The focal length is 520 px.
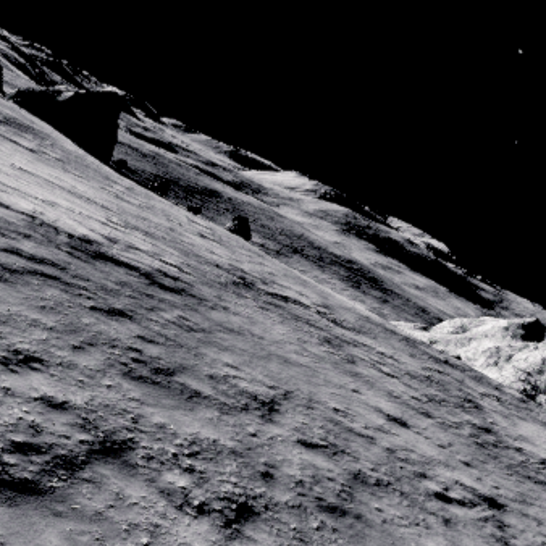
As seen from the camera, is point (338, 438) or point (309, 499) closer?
point (309, 499)

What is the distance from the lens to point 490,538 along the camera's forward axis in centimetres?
1252

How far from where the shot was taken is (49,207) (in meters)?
17.2

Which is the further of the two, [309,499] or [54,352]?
[309,499]

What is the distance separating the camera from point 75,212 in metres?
18.5

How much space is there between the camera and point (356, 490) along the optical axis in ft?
35.7

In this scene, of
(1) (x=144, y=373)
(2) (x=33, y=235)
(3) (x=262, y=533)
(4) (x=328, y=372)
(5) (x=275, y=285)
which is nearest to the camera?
(3) (x=262, y=533)

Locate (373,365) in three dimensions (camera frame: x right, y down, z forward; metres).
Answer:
(3.68, 3.57, 21.48)

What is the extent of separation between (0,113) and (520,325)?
44436 mm

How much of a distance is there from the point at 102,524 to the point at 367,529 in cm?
533

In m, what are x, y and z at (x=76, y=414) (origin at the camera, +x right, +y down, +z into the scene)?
(-3.03, 2.17, 7.64)

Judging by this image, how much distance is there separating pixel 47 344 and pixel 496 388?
28634 mm

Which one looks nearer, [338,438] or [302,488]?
[302,488]

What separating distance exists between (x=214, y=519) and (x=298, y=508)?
2.04 metres

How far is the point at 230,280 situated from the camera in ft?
72.2

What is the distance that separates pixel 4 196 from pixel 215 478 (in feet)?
39.7

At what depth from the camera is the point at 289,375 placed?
1502cm

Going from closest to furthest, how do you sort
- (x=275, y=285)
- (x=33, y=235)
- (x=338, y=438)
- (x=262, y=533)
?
(x=262, y=533), (x=338, y=438), (x=33, y=235), (x=275, y=285)

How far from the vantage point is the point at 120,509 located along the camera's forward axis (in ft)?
21.2

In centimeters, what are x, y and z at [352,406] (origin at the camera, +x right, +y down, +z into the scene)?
(209, 375, 1563)

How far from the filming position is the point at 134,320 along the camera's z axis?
12.3 meters

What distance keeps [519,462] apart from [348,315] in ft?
35.1

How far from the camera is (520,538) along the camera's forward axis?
13.5 meters
